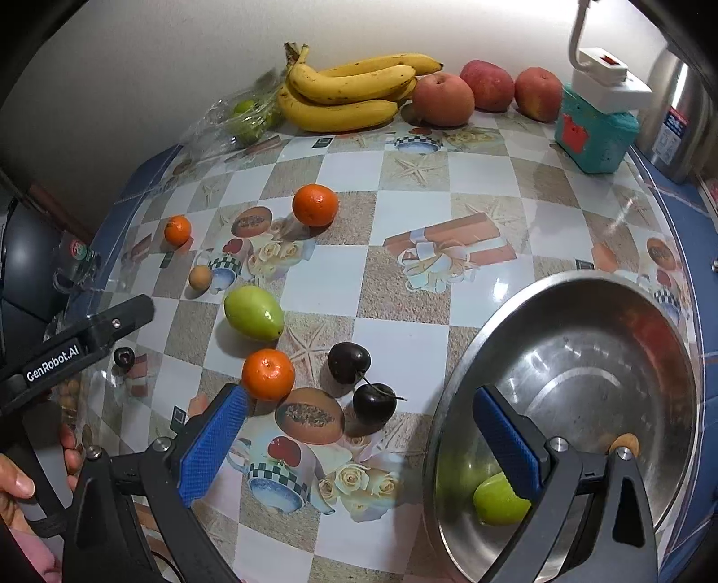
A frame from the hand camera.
Accounting for perspective, the smaller of the dark cherry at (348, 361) and the green fruit at (252, 312) is the dark cherry.
From the camera's view, relative to the steel bowl at (582, 351), the dark cherry is on the left.
To reach the steel bowl at (582, 351), the green fruit at (252, 312) would have to move horizontally in the image, toward the right.
